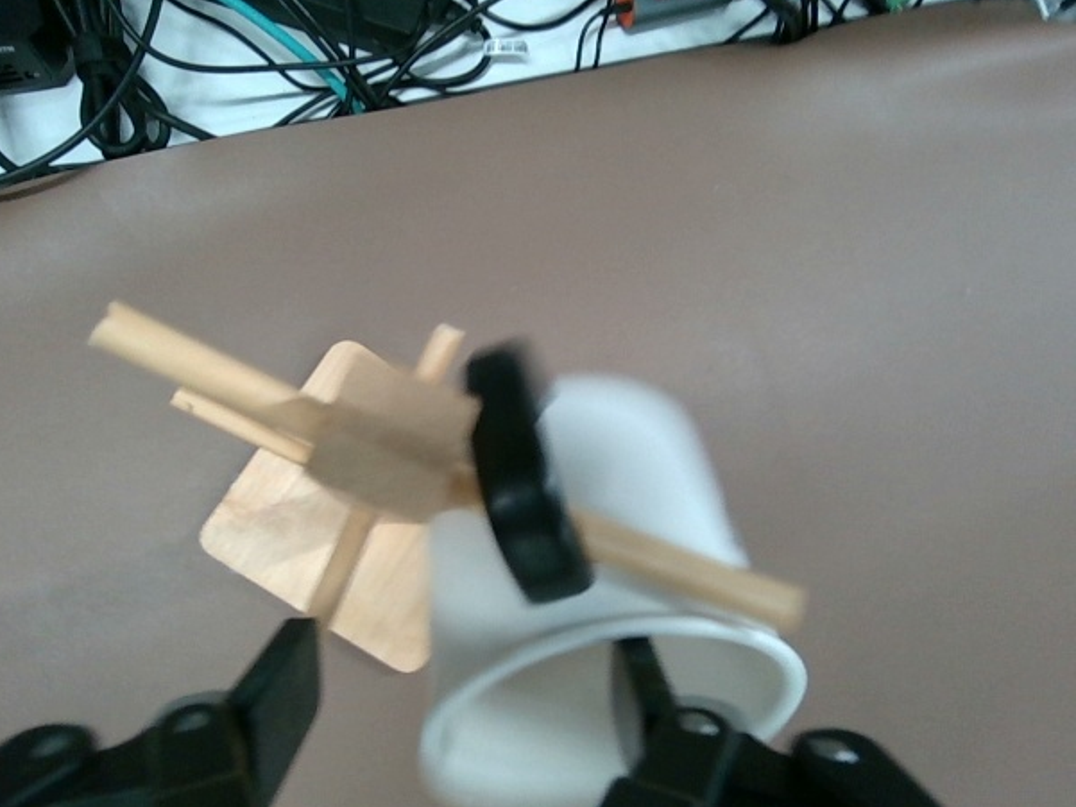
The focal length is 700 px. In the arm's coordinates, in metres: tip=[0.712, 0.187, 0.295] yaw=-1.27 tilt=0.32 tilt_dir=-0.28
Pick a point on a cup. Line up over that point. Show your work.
Cup: at (521, 750)
Spot straight below the gripper: (465, 672)
Error right in the image ≈ 0.018 m
Error up in the image ≈ -0.026 m
Image right, in the arm's axes = (cos(yaw), sin(yaw)) = (cos(-1.27), sin(-1.27)) = (0.296, -0.955)
Image up, in the arm's axes = (-sin(yaw), cos(yaw)) = (0.955, 0.296)
Move = error right × image right + error up × image up = 0.018 × (0.296, -0.955) + (-0.026) × (0.955, 0.296) = (-0.020, -0.025) m
Goal = tip + move = (0.712, 0.187) + (-0.020, -0.025) = (0.692, 0.162) m
Distance to move = √((-0.020)² + (-0.025)²) = 0.032 m
Already lined up (within 0.02 m)? 0.032 ≥ 0.02, so no
